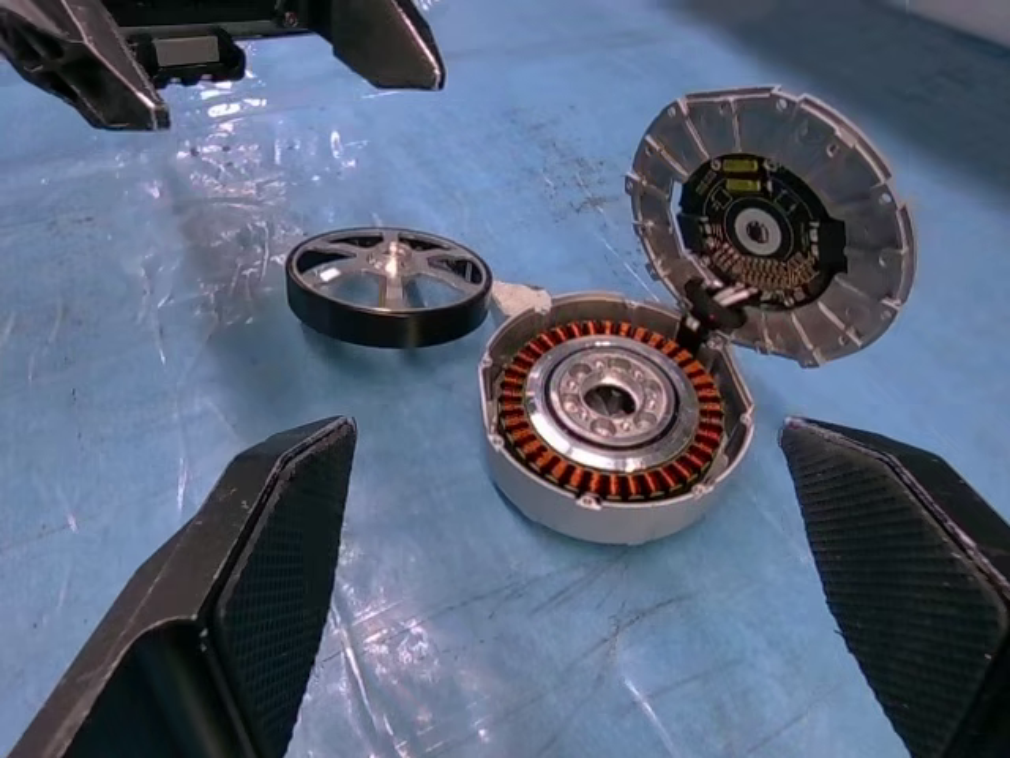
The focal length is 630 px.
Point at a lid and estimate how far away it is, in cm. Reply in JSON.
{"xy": [759, 193], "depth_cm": 17.8}
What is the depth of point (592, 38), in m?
0.48
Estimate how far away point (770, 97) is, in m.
0.15
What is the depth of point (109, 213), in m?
0.32
